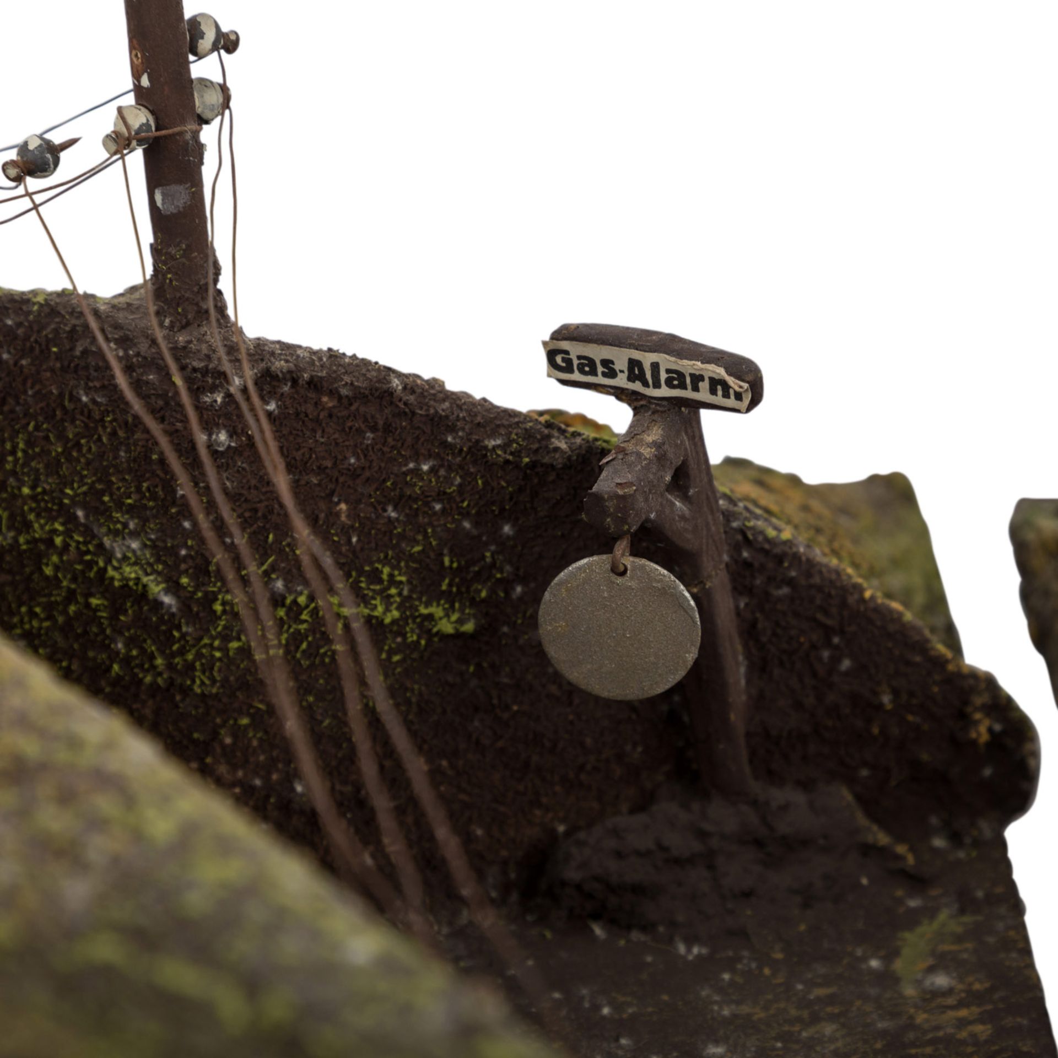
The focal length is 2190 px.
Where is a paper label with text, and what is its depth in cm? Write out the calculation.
Position in the image: (646, 373)
Endpoints: (546, 352), (751, 395)
Span in pixels = √((751 - 546)² + (395 - 352)²) = 209 px
True span ≈ 2.1 cm
Depth = focal length × true span / span in pixels = 2190 × 2.1 / 209 = 22.0 cm
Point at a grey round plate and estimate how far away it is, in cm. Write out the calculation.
Position in the image: (619, 629)
Endpoints: (541, 608), (697, 648)
Span in pixels = √((697 - 541)² + (648 - 608)²) = 161 px
True span ≈ 1.6 cm
Depth = focal length × true span / span in pixels = 2190 × 1.6 / 161 = 21.8 cm
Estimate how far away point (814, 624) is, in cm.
25.3
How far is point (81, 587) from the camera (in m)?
0.227
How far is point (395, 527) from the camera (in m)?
0.233
